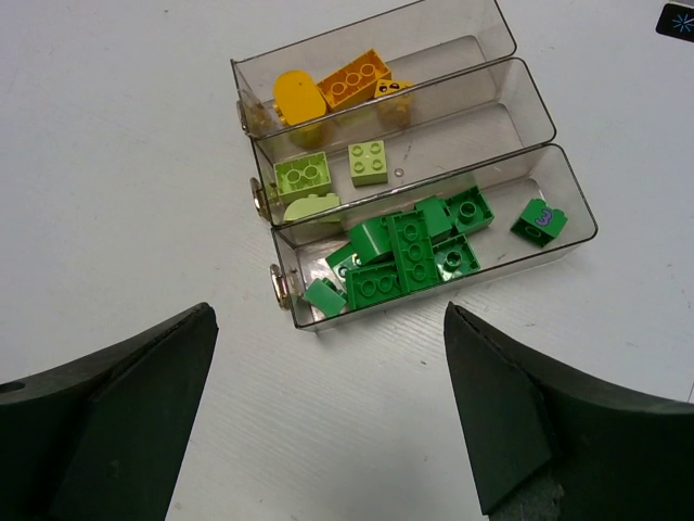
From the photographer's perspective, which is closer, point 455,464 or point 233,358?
point 455,464

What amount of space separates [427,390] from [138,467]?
0.915 feet

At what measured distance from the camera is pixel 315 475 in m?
0.342

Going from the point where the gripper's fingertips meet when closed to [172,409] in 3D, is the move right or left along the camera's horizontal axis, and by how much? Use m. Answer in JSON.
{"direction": "left", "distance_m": 0.041}

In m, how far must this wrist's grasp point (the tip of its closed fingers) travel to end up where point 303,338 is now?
0.225

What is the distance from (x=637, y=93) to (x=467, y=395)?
390mm

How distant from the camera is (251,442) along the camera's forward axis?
0.354 metres

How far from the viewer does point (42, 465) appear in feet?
0.215

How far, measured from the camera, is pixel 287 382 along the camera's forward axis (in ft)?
1.184

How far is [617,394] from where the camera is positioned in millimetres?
75

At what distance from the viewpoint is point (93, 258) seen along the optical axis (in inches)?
16.21

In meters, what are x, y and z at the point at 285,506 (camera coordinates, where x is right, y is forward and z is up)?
(-0.050, 0.340, -0.193)

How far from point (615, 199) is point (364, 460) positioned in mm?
303

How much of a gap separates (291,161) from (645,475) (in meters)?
0.354

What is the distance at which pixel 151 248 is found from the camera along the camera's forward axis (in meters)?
0.406

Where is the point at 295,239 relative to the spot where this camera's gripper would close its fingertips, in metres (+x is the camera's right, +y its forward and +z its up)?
(-0.037, 0.210, 0.040)

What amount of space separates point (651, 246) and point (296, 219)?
0.954 feet

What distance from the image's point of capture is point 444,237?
0.348m

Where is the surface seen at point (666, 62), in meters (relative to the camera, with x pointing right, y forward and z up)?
(0.287, 0.379, 0.184)

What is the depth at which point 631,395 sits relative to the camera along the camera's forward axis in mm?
76

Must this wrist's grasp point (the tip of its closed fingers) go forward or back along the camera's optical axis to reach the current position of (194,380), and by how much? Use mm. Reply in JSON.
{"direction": "back", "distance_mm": 19}

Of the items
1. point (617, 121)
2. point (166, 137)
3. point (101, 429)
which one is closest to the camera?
point (101, 429)

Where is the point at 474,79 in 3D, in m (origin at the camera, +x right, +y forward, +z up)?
(0.104, 0.346, 0.153)

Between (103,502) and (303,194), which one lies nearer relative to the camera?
(103,502)

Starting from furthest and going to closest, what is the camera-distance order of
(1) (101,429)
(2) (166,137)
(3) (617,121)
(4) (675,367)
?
(2) (166,137) > (3) (617,121) > (4) (675,367) > (1) (101,429)

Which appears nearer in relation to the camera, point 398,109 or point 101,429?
point 101,429
